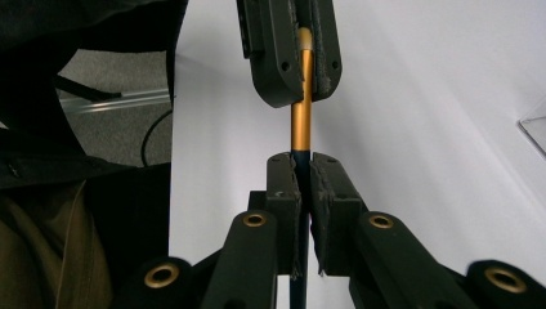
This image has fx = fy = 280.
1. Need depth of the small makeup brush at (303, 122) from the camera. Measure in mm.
91 mm from the camera.
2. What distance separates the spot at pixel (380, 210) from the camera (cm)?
It's roughly 21.2 cm from the lens.
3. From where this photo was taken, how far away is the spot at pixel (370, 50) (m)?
Approximately 0.317 m.
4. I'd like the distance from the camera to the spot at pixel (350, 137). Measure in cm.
Estimated at 25.2 cm.
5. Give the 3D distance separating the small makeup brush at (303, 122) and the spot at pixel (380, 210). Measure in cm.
15.1 cm
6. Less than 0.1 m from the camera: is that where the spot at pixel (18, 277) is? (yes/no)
No.
